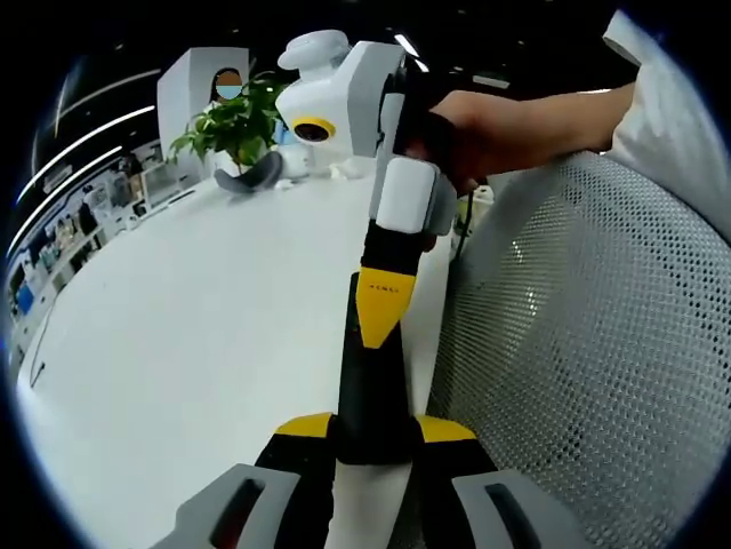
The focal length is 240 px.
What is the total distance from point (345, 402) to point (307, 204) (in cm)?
35.9

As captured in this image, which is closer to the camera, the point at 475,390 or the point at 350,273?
the point at 475,390

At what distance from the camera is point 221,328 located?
174 mm

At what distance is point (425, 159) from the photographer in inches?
3.59

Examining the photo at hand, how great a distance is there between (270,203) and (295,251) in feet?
0.742

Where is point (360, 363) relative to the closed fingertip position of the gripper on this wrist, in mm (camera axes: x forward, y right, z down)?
(9, -7, -12)

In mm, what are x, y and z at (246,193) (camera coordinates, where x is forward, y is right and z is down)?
(472, -310, -237)

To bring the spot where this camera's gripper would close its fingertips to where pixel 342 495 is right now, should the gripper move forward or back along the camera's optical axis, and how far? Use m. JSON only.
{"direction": "back", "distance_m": 0.035}

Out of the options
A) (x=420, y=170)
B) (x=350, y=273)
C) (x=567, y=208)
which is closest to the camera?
(x=420, y=170)

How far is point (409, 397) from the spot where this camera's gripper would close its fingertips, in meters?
0.026

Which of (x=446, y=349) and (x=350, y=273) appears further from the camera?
(x=350, y=273)

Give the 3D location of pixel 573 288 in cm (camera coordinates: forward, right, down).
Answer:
(9.5, 10.2, -0.3)

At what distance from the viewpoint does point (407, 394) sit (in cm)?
13.7

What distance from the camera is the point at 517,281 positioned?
0.461ft

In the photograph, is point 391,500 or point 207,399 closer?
point 391,500

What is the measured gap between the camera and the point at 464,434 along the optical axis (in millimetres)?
80

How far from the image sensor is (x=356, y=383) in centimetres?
12.5

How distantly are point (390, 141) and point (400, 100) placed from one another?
2.1 cm

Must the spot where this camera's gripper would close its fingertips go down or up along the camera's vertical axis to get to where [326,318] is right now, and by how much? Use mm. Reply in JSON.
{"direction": "up", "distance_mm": 32}

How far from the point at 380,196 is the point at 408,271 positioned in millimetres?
35

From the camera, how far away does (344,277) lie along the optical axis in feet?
0.739

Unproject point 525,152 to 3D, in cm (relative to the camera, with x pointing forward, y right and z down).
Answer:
(11.4, 9.5, -9.1)

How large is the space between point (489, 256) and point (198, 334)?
25.8 centimetres

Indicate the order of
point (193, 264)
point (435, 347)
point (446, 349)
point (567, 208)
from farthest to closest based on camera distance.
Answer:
1. point (193, 264)
2. point (446, 349)
3. point (435, 347)
4. point (567, 208)

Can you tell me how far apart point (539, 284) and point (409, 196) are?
0.312ft

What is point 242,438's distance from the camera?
10.8 cm

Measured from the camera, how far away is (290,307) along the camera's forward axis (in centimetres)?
19.5
